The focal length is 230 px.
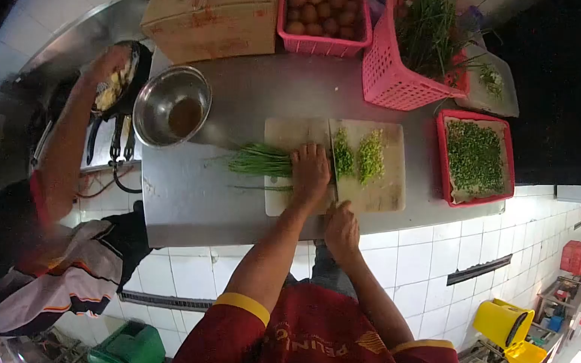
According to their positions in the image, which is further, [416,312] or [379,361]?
[416,312]

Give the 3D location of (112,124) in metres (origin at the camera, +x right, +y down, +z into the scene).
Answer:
(-0.688, -0.231, 0.670)

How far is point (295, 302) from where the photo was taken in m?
0.37

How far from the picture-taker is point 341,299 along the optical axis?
398 millimetres

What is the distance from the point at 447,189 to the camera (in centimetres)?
52.5

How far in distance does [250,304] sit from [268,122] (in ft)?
1.33

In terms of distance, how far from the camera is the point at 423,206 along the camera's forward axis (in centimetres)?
55.9

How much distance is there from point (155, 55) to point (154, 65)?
38 millimetres

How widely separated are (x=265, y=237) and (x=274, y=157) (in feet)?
0.71

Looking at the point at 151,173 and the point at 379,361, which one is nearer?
the point at 379,361

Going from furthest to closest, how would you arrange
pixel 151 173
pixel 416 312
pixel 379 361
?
pixel 416 312, pixel 151 173, pixel 379 361

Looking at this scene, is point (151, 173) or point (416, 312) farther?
point (416, 312)

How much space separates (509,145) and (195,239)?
104.3 cm

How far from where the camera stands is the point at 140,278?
4.146 feet

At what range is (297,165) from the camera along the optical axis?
0.50m

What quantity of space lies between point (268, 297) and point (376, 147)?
1.390 ft

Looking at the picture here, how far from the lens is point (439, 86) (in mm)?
337

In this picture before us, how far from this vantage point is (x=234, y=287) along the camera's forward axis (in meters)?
0.31

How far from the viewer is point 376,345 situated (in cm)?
25.5

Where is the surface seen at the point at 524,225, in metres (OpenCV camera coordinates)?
(2.604, 0.429, 1.521)

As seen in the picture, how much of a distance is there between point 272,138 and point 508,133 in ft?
2.63

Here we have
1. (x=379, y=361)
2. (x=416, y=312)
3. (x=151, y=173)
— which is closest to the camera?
(x=379, y=361)

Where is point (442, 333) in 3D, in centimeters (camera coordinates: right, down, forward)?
(134.6, 135.6, 138.6)
